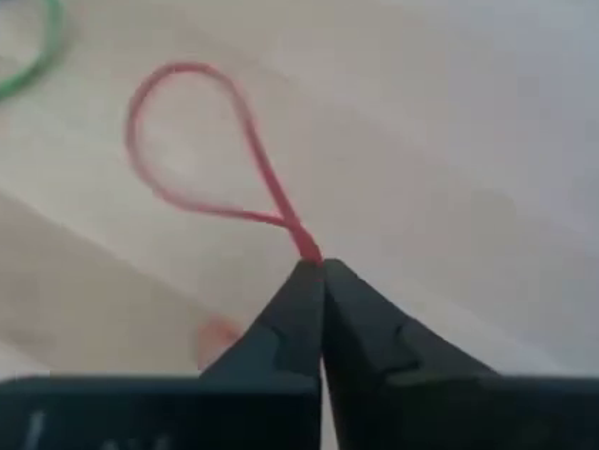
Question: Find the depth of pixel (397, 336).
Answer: About 7.3cm from the camera.

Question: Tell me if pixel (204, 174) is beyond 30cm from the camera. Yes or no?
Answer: No.

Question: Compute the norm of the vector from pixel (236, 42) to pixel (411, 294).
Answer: roughly 12.1cm

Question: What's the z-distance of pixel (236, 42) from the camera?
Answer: Somewhere near 18.2cm.

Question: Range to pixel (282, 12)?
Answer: Around 18.6cm.

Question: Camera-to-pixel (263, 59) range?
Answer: I'd say 18.3cm.

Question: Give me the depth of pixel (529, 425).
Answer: Its depth is about 3.6cm.

